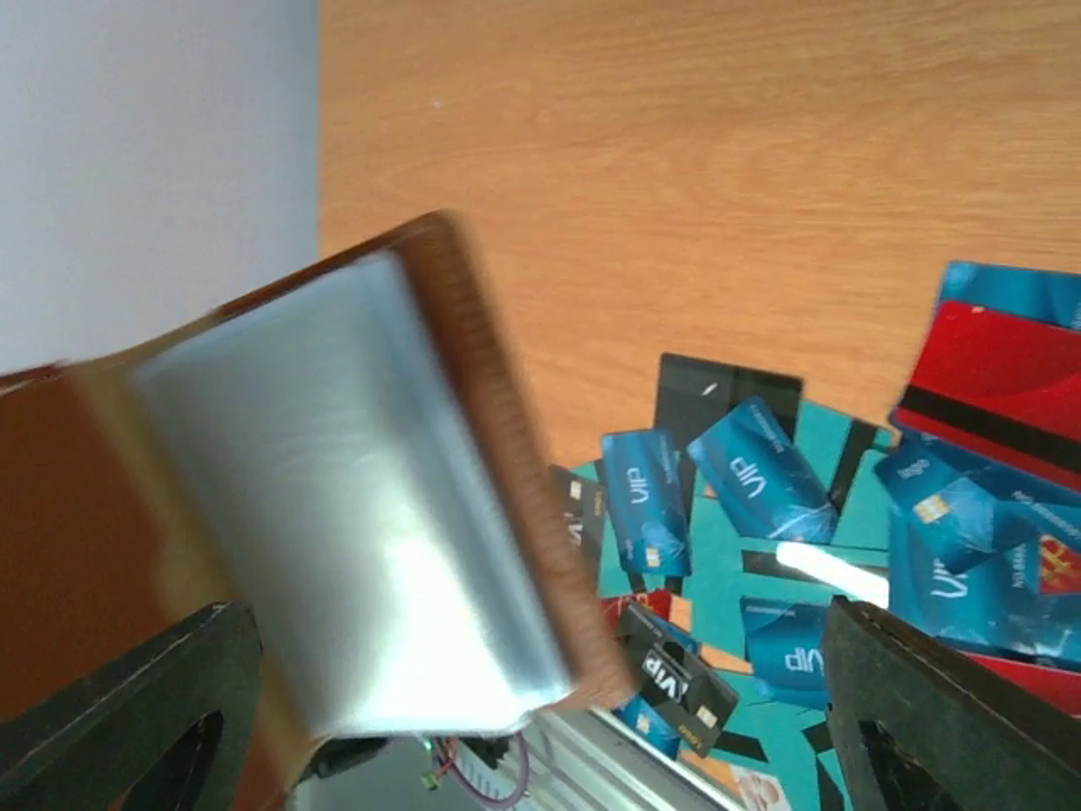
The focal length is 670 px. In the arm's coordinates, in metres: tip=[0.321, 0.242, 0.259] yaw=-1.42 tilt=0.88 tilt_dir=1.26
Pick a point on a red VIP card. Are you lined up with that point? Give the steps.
Red VIP card: pixel (997, 379)
Where the gripper would land, going straight down: (994, 445)
Offset right in the picture ≈ 0.000 m
Offset up in the picture ≈ 0.025 m
Picture right, in the arm's axes = (cos(yaw), sin(yaw)) = (cos(-1.42), sin(-1.42)) = (0.150, -0.989)
Picture up, in the arm's axes = (-sin(yaw), cos(yaw)) = (0.989, 0.150)
Move = offset right * picture right + offset up * picture up = 0.000 * (0.150, -0.989) + 0.025 * (0.989, 0.150) = (0.025, 0.004) m
Target = tip + move = (0.321, 0.242) + (0.025, 0.004) = (0.346, 0.246) m
Length of the move = sqrt(0.025^2 + 0.004^2) = 0.025 m
Lined up (within 0.02 m)? 0.025 >= 0.02, so no
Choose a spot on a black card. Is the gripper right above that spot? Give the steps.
Black card: pixel (684, 691)
Where the gripper would land, going straight down: (994, 445)
Offset right in the picture ≈ -0.146 m
Offset up in the picture ≈ -0.165 m
Picture right, in the arm's axes = (cos(yaw), sin(yaw)) = (cos(-1.42), sin(-1.42)) = (0.150, -0.989)
Picture up, in the arm's axes = (-sin(yaw), cos(yaw)) = (0.989, 0.150)
Move = offset right * picture right + offset up * picture up = -0.146 * (0.150, -0.989) + (-0.165) * (0.989, 0.150) = (-0.185, 0.120) m
Target = tip + move = (0.321, 0.242) + (-0.185, 0.120) = (0.136, 0.362) m
Length of the move = sqrt((-0.185)^2 + 0.120^2) = 0.221 m
Lined up (within 0.02 m)? 0.221 >= 0.02, so no
